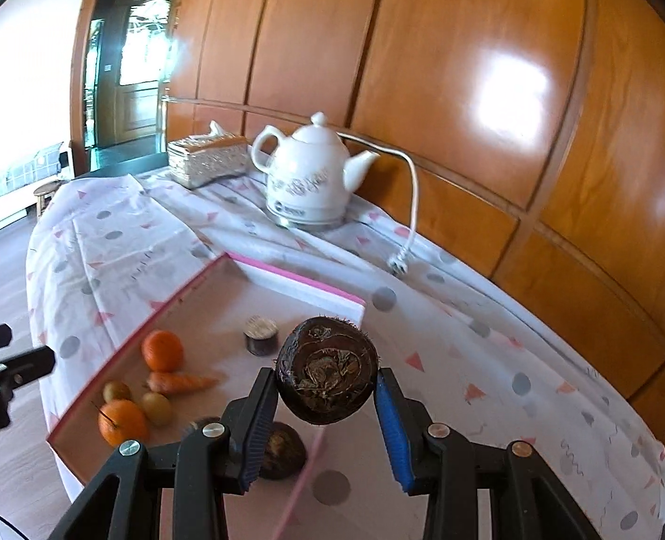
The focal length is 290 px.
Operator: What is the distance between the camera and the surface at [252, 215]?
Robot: Approximately 19 inches.
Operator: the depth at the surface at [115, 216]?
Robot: 17 inches or so.
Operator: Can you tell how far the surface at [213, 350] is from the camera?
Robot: Maybe 10 inches.
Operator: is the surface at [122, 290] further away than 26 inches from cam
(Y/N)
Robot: N.
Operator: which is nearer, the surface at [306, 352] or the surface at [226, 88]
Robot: The surface at [306, 352] sits closer.
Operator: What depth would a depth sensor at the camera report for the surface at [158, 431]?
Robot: About 7 inches from the camera.
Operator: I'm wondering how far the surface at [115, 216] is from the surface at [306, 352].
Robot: About 21 inches, straight-line.
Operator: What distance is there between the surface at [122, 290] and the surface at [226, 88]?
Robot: About 30 inches apart.
